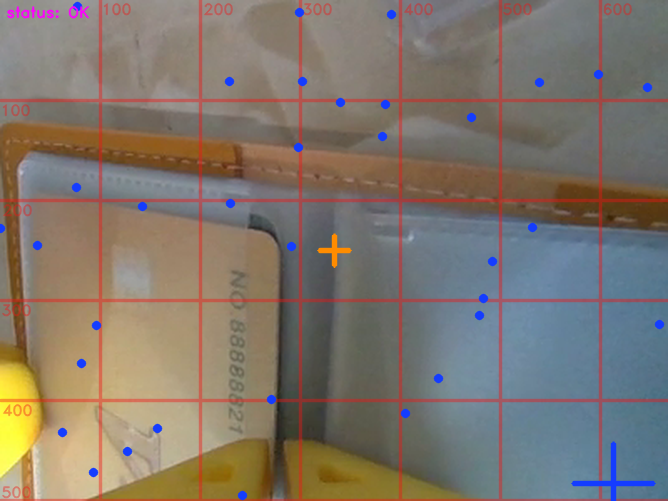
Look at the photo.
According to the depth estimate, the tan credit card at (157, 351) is 103 mm from the camera.
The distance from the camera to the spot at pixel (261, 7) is 91 mm.
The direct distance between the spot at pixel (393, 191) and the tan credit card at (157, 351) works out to 46 mm.
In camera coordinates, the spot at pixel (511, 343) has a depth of 78 mm.
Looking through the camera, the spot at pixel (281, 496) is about 92 mm away.
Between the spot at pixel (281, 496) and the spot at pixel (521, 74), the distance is 63 mm.
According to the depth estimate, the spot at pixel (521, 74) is 75 mm from the camera.
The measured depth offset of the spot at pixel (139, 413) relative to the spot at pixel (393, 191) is 23 mm.
